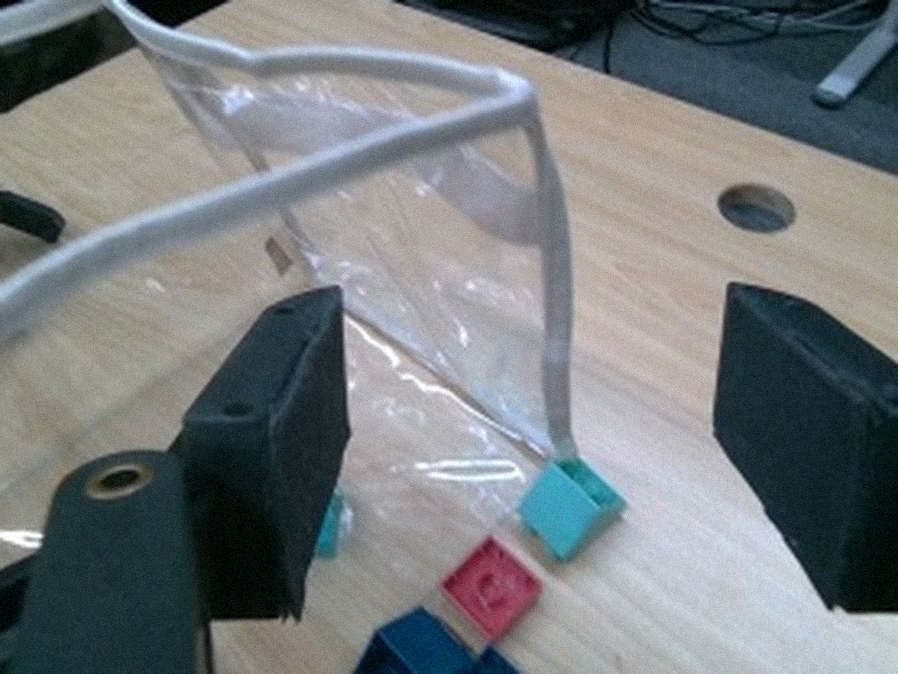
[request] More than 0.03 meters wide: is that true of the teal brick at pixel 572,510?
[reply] yes
